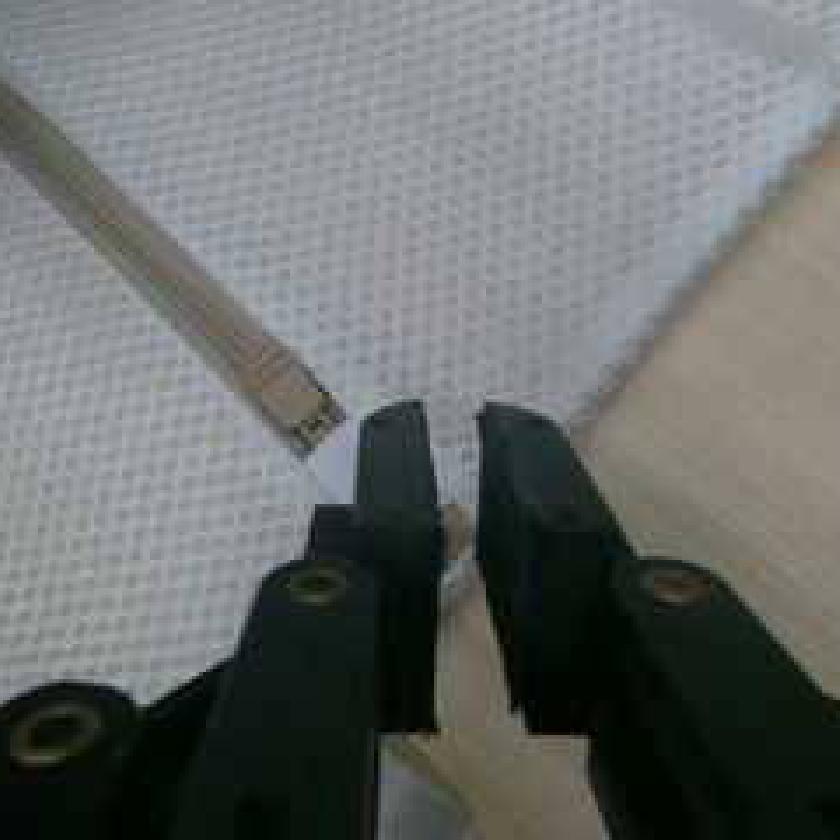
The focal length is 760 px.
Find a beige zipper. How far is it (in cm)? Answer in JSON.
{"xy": [246, 358], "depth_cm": 15.1}
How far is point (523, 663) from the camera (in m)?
0.075
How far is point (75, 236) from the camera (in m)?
0.163
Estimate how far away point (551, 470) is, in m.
0.082
